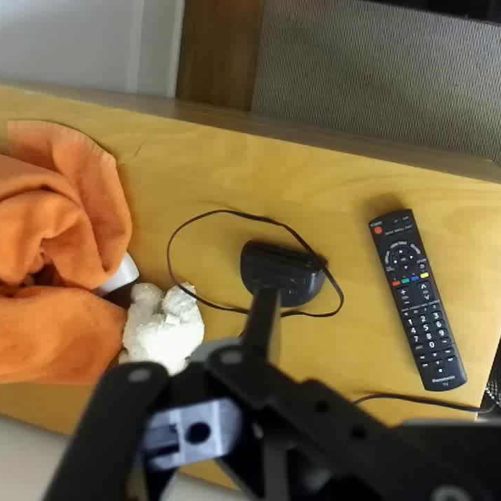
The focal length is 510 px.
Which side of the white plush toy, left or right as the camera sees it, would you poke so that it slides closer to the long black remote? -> left
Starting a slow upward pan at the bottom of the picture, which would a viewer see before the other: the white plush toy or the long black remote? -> the white plush toy
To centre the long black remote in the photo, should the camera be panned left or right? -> right
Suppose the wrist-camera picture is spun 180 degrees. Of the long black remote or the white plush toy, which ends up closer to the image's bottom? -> the long black remote
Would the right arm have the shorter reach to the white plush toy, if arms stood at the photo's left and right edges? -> no
